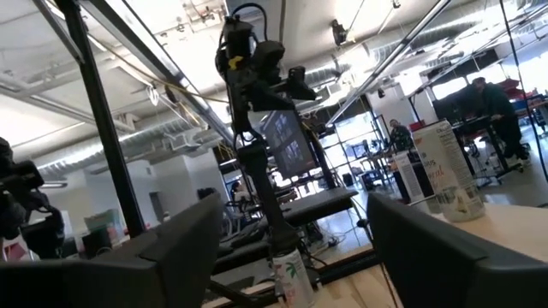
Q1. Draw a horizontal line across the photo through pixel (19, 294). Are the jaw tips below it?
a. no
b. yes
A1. a

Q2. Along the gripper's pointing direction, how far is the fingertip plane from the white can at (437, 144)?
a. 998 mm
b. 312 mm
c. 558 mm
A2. b

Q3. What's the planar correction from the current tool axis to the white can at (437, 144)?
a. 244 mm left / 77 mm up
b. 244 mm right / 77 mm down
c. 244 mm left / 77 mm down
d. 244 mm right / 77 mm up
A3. b

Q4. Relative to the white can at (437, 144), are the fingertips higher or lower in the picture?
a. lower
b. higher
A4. a

